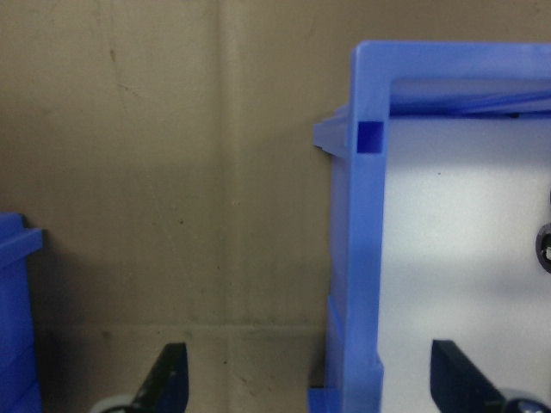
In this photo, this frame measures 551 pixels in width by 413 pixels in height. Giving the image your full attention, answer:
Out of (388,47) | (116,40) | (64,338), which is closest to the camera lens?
(388,47)

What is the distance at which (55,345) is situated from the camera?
288 mm

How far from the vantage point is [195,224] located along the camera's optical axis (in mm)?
273

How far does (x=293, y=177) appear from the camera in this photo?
26.8cm

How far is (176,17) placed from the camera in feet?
0.819

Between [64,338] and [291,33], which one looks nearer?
[291,33]

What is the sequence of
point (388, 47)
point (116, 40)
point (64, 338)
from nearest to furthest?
point (388, 47) → point (116, 40) → point (64, 338)

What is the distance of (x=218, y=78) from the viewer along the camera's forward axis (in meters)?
0.257

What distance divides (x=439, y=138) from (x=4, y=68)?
0.286 m

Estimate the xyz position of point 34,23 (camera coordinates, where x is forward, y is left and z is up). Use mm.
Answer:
(250, 154, 115)

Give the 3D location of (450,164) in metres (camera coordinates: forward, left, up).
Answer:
(0.266, -0.115, 0.028)

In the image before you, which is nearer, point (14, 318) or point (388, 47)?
point (388, 47)

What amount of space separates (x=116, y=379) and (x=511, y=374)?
292 millimetres

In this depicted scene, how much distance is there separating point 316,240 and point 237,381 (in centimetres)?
12.1

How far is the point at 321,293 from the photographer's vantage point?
0.926 feet

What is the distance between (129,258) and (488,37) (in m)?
0.279

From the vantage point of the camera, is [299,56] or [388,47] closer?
[388,47]

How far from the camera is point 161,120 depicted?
0.856 ft

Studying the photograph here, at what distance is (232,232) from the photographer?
0.900ft

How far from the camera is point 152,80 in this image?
0.256 m

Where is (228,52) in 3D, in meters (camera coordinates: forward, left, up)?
(0.254, 0.032, 0.098)

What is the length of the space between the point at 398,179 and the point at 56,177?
0.753 ft

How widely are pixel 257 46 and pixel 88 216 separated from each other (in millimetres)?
161
